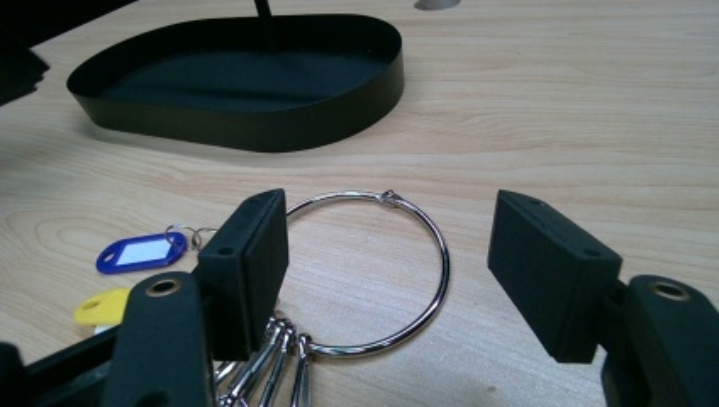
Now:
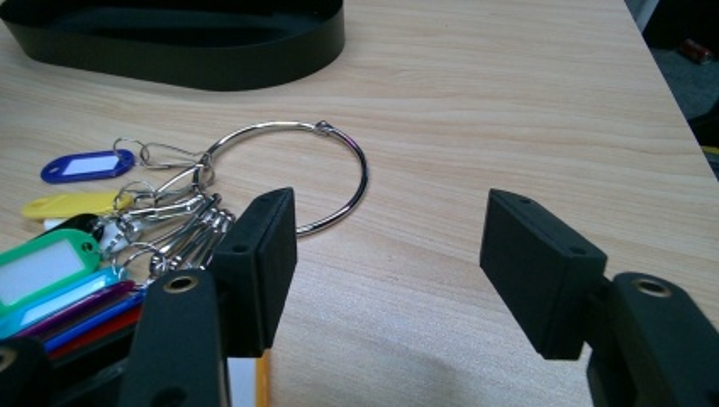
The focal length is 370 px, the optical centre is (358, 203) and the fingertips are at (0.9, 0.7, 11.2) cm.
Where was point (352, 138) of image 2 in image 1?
[425, 211]
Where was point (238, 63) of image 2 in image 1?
[292, 124]
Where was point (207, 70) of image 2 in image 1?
[260, 133]
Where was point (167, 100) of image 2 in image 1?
[220, 167]
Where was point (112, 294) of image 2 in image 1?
out of view
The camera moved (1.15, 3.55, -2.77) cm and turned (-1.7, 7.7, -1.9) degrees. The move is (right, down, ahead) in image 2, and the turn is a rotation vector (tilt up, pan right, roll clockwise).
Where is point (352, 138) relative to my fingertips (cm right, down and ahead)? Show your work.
Same point in image 1: (425, 211)
Lens distortion: small
With the camera's turn undone = (425, 211) rotated by (1.7, -7.7, 1.9) degrees = (374, 201)
Parallax in y = 201 - 138 = 63 px
Pixels from centre = 201 - 203 = -2 px
Depth = (focal length * move down - pixels from centre * move ahead) / parallax = (370 * 3.55 - (-2) * (-2.77)) / 63 = (1313.5 - 5.54) / 63 = 1307.96 / 63 = 20.8 cm
Right of the camera = (x - centre x) * depth / focal length = (352 - 358) * 20.8 / 370 = -0.3 cm
Down from the camera = (y - centre y) * depth / focal length = (138 - 203) * 20.8 / 370 = -3.7 cm
Offset = (right, down, depth) - fingertips = (-0.3, -3.7, 20.8) - (0.9, 0.7, 11.2) = (-1.2, -4.4, 9.6) cm
Is that point where the fingertips would close? no
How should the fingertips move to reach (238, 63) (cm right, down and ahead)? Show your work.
Same point in image 1: (292, 124)
Lens distortion: small
With the camera's turn undone = (292, 124) rotated by (1.7, -7.7, 1.9) degrees = (241, 106)
Parallax in y = 106 - 63 = 43 px
Pixels from centre = 106 - 203 = -97 px
Depth = (focal length * move down - pixels from centre * move ahead) / parallax = (370 * 3.55 - (-97) * (-2.77)) / 43 = (1313.5 - 268.69) / 43 = 1044.81 / 43 = 24.3 cm
Right of the camera = (x - centre x) * depth / focal length = (238 - 358) * 24.3 / 370 = -7.9 cm
Down from the camera = (y - centre y) * depth / focal length = (63 - 203) * 24.3 / 370 = -9.2 cm
Offset = (right, down, depth) - fingertips = (-7.9, -9.2, 24.3) - (0.9, 0.7, 11.2) = (-8.8, -9.9, 13.1) cm
Is that point where the fingertips would close? no
